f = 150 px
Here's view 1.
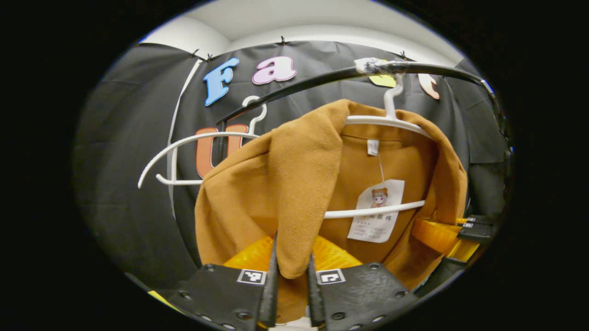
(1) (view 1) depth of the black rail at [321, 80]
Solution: ~0.150 m
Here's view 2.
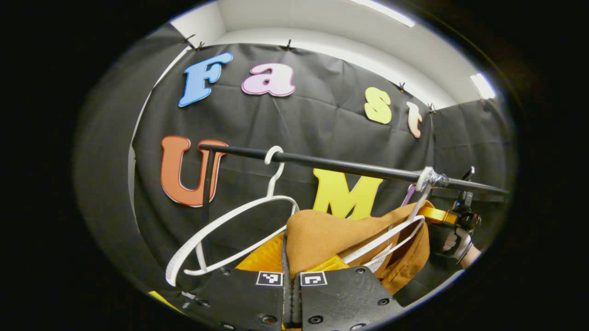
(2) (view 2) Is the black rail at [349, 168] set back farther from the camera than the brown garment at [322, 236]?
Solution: yes
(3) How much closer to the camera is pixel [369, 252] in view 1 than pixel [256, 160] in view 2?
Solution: 0.367 m
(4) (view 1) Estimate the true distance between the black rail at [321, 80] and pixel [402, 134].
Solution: ~0.120 m
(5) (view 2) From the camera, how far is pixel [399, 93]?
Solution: ~0.600 m
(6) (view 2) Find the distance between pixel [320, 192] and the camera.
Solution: ~0.523 m
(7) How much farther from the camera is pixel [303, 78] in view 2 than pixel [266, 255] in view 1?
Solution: 0.438 m
